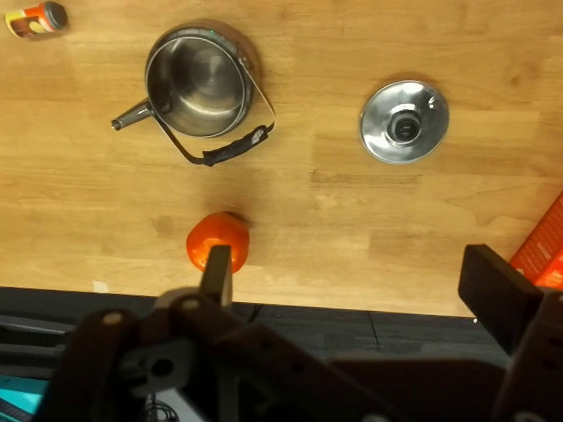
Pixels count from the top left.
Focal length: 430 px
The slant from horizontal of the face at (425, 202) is 0°.
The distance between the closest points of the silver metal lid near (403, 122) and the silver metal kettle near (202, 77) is 9.8 centimetres.
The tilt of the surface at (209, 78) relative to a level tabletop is 8°.
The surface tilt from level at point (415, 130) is 5°.
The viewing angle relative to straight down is 32°.
